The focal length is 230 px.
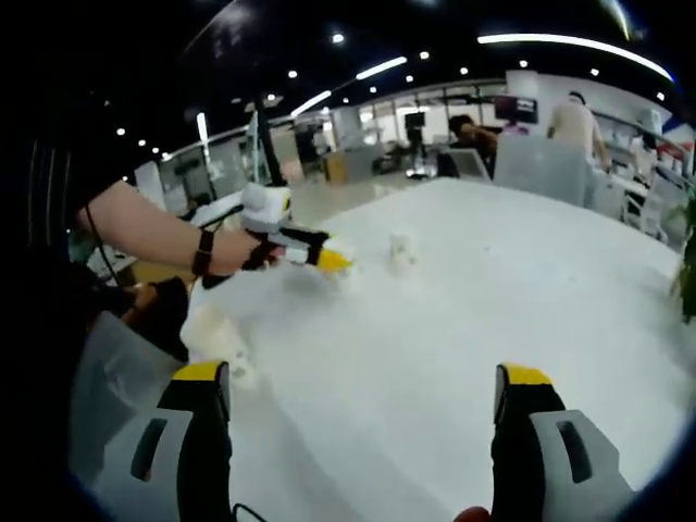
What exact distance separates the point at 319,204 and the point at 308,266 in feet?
12.662

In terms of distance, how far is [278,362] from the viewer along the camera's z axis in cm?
27.9

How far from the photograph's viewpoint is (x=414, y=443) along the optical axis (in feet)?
0.545

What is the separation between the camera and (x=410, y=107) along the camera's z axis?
16.724 ft

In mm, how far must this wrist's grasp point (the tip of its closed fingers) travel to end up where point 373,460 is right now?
130

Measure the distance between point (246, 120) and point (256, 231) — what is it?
620.1 centimetres

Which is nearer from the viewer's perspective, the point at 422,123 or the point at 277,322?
the point at 277,322

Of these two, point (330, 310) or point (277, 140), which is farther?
point (277, 140)

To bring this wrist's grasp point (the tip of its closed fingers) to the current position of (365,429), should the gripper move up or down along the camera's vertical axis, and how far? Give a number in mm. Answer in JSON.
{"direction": "down", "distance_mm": 109}

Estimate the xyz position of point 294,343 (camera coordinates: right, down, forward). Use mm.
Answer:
(-95, 113, 309)

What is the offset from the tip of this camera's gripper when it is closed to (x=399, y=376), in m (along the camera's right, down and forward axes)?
(0.034, 0.072, 0.111)

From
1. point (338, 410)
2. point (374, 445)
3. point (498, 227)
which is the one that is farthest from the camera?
point (498, 227)

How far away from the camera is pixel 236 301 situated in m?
0.420

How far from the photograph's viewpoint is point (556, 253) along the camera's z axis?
0.371m

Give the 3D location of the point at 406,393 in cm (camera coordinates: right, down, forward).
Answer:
(4.9, 13.9, 21.8)

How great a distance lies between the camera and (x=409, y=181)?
469.8cm

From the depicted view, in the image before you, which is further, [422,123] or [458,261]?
[422,123]

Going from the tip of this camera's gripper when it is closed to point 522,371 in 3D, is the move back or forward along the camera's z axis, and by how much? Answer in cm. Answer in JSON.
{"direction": "back", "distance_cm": 5.0}

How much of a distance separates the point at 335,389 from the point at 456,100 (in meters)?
6.529

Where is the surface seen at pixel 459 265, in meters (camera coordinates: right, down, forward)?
(0.185, 0.002, 0.404)

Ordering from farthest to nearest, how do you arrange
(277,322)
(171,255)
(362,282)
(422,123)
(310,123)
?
(310,123) > (422,123) > (362,282) > (277,322) > (171,255)

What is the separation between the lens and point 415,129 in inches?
161.18

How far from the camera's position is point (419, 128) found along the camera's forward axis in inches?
158.83

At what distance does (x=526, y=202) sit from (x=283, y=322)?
0.853 meters

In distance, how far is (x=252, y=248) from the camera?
324mm

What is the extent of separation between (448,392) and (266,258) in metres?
0.315

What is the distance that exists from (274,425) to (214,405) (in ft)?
0.609
